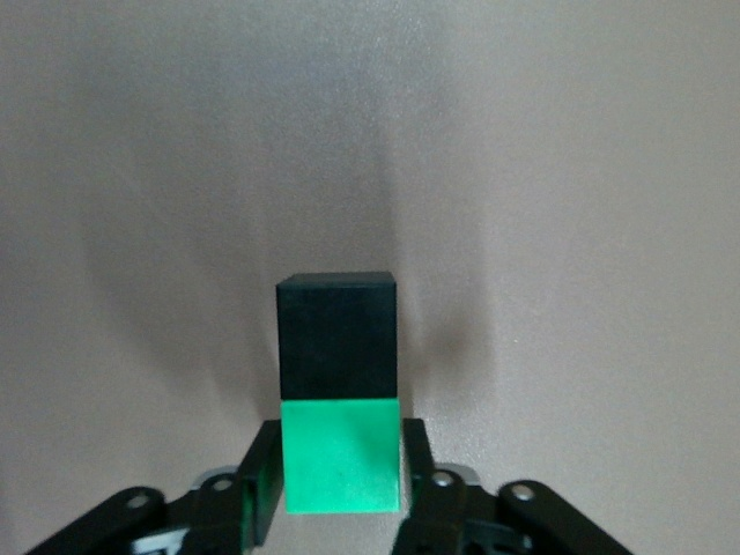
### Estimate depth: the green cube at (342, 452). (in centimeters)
13.1

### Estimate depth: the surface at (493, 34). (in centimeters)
15.5

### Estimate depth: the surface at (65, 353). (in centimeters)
16.3

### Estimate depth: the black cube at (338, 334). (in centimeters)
12.7

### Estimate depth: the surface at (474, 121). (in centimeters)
15.8

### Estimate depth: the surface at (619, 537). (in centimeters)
17.1

